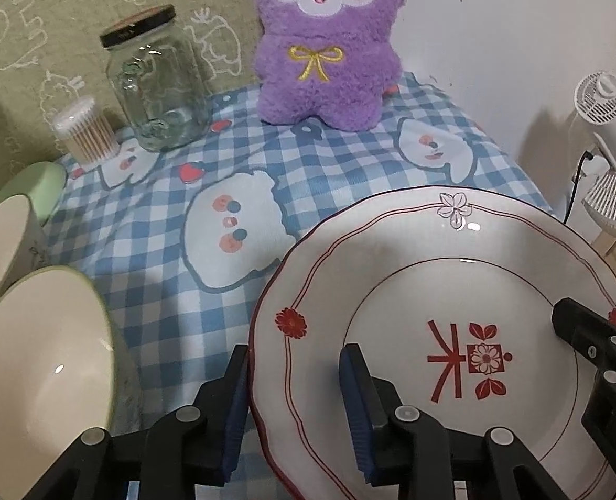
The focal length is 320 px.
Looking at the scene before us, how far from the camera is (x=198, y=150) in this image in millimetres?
285

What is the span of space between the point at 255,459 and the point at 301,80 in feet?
0.904

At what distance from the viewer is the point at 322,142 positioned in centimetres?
27.3

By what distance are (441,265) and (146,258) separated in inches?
7.68

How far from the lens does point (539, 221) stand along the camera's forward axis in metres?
0.137

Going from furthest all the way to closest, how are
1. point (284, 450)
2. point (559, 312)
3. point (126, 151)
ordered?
point (126, 151), point (559, 312), point (284, 450)

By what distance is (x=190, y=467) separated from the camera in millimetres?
58

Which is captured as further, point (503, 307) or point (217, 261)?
point (217, 261)

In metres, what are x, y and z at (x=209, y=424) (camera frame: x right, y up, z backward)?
(-0.025, -0.044, -0.071)

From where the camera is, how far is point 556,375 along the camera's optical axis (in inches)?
4.36

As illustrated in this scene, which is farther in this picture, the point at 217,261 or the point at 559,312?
the point at 217,261

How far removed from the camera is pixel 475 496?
2.10 inches

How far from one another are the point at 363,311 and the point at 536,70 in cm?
53.3

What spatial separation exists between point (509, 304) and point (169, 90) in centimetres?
30.0

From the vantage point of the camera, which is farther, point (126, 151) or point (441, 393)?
point (126, 151)

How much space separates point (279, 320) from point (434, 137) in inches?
9.05

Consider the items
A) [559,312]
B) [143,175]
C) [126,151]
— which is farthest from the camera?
[126,151]

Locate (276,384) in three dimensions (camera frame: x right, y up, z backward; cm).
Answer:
(-1.0, -4.5, -10.2)

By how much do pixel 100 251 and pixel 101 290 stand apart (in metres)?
0.039

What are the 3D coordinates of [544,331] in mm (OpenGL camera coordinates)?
(119, -38, -125)

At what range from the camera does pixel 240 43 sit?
0.306 m

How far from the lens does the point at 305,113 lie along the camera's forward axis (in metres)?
0.282

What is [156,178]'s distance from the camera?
10.50 inches
